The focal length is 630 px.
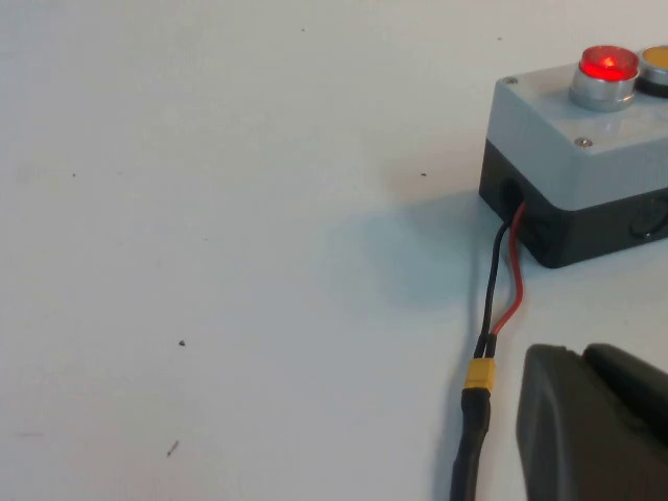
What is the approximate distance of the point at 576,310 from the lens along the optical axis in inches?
11.91

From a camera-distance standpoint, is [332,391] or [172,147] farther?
[172,147]

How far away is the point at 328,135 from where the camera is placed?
16.80 inches

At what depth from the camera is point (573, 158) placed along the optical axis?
281 millimetres

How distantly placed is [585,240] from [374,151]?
0.146 meters

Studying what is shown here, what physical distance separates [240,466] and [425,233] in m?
0.160

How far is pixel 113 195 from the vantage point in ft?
1.318

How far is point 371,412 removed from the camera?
0.268 m

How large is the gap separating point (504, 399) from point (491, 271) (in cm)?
7.3

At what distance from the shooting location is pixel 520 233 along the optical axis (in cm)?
33.8

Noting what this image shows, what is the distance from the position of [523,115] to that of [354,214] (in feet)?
0.351

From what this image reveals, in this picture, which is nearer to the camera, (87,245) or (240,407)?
(240,407)

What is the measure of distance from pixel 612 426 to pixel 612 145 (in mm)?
222

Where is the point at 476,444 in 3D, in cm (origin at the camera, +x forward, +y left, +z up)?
(25.0, -5.5, -7.3)

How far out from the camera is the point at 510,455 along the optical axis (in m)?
0.251

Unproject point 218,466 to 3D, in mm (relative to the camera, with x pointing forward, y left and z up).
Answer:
(256, 47, -84)

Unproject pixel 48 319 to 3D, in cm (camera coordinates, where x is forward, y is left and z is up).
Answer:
(32.7, 14.7, -3.2)

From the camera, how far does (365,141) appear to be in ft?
1.360

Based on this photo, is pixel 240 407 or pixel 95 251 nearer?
pixel 240 407

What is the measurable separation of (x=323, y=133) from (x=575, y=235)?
0.188m

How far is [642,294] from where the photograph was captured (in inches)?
12.03
